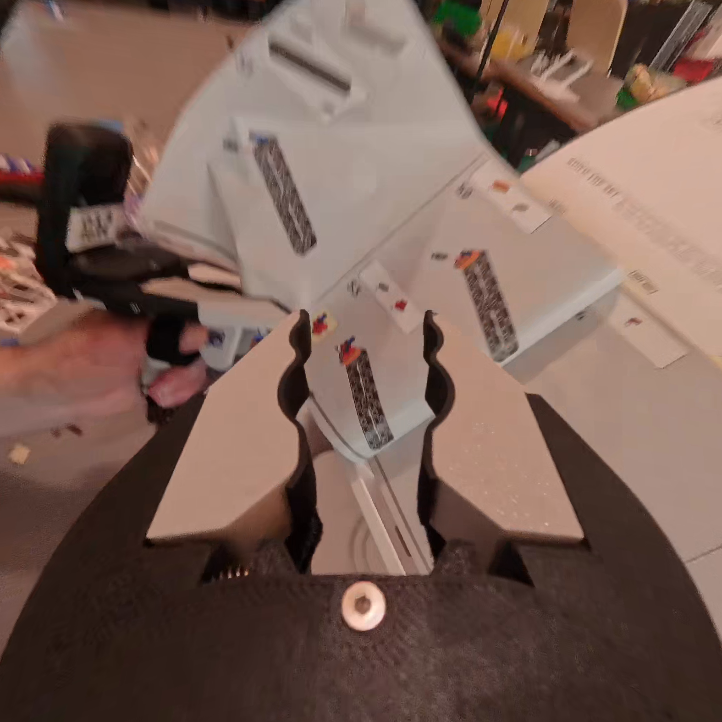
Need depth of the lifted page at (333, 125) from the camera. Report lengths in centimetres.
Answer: 22.7
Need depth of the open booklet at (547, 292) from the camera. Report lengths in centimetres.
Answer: 20.2
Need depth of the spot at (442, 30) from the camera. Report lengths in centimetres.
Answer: 212.9
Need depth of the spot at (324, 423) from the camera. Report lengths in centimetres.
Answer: 25.0
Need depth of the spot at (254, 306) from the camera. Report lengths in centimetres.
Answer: 24.5
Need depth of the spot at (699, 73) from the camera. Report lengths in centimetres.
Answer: 279.9
